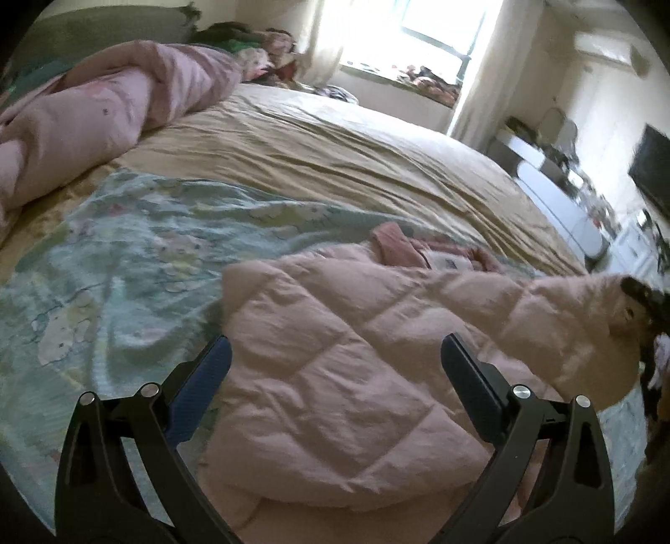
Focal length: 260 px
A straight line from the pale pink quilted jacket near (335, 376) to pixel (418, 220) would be 37.7 centimeters long.
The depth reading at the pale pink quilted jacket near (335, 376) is 16.2 centimeters.
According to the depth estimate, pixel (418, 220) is 46.3 centimeters from the camera.
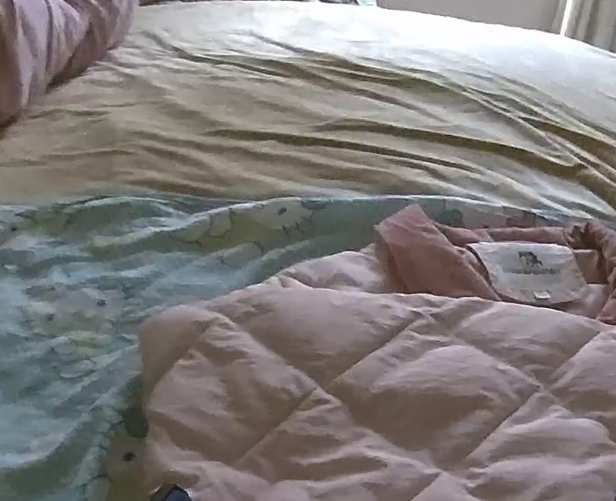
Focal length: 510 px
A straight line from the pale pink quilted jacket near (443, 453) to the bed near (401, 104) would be 61.1 centimeters long.
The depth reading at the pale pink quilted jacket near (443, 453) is 20.3 centimeters.
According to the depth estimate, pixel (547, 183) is 55.6 centimeters from the camera.
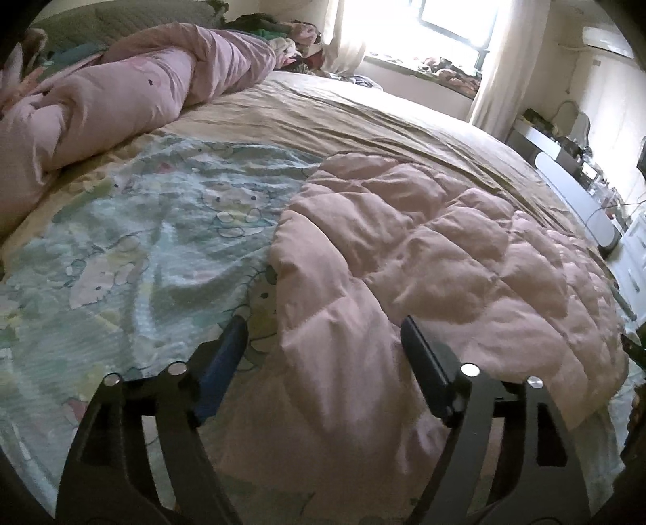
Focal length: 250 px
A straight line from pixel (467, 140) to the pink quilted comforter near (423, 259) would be 97.3 centimeters long.
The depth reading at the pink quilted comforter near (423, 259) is 14.3 centimeters.
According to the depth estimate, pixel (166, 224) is 25.5 centimeters from the camera.
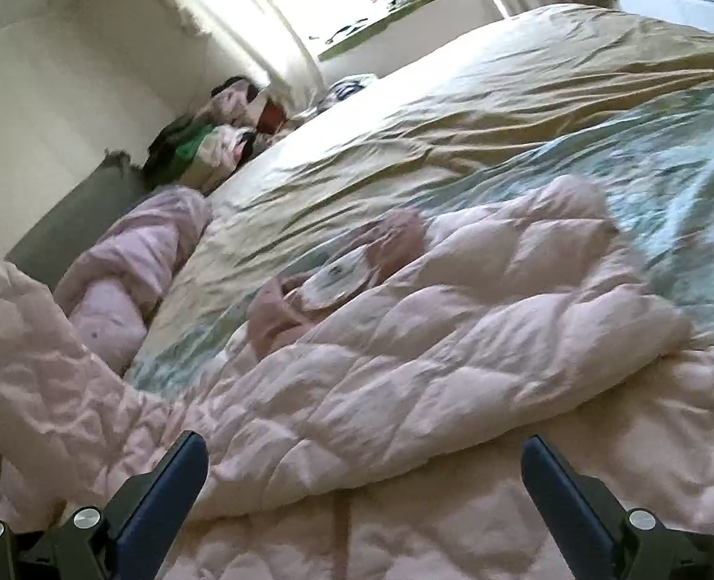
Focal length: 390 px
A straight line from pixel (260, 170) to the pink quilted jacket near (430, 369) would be 139.5 centimeters long.
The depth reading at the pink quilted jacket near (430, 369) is 24.0 centimeters.
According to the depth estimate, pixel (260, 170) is 145.7 centimeters from the camera.
